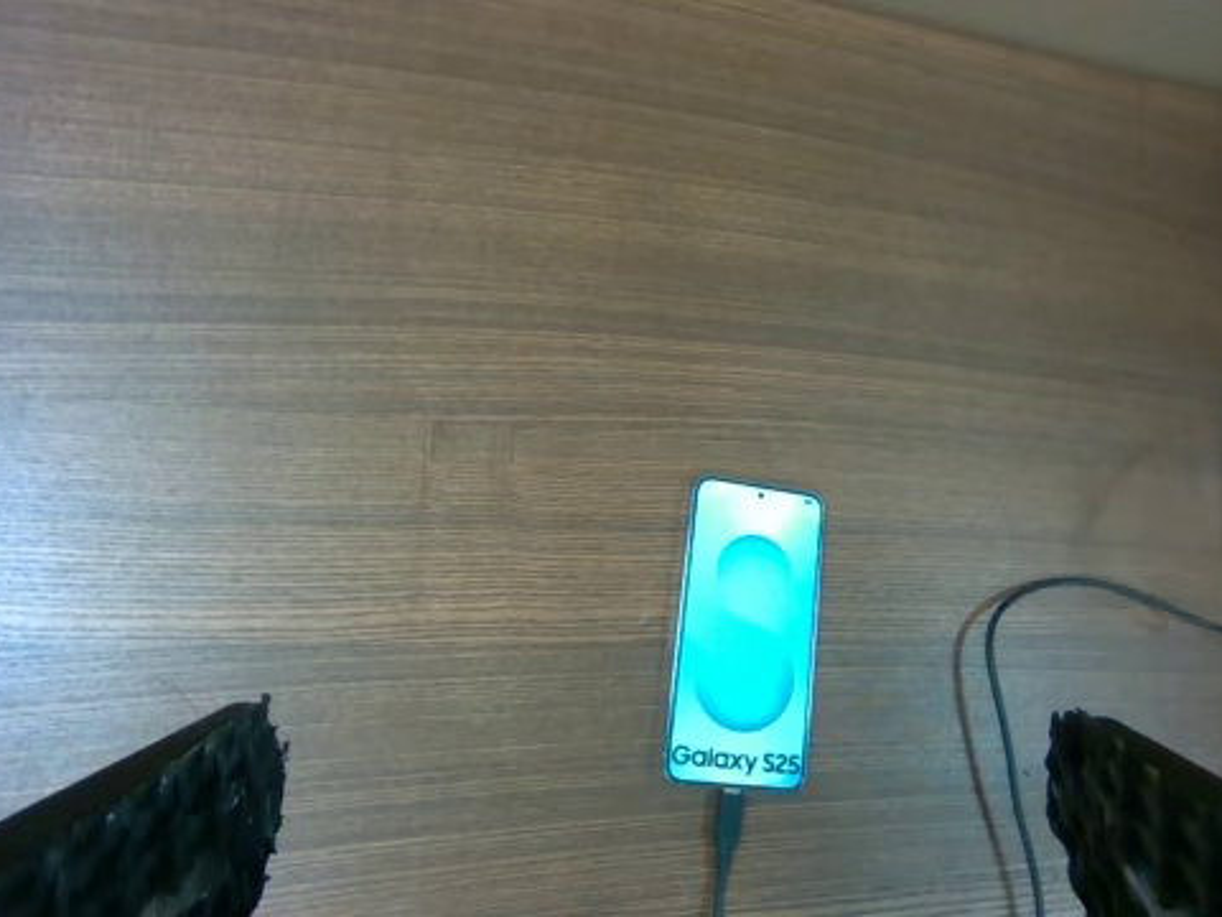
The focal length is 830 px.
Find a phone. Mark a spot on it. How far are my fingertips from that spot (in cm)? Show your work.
Where the fingertips would meet: pixel (673, 753), depth ≈ 9.5 cm
Phone: pixel (749, 594), depth ≈ 40.9 cm
Ahead = object depth - fingertip depth = 40.9 - 9.5 = 31.4 cm
Right of the fingertips ≈ 3.5 cm
Down from the fingertips ≈ 3.2 cm
Distance = sqrt(ahead^2 + right^2 + down^2) = sqrt(31.4^2 + 3.5^2 + 3.2^2) = 31.8 cm
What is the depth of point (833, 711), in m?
0.415
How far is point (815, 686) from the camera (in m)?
0.416
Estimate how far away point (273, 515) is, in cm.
36.1
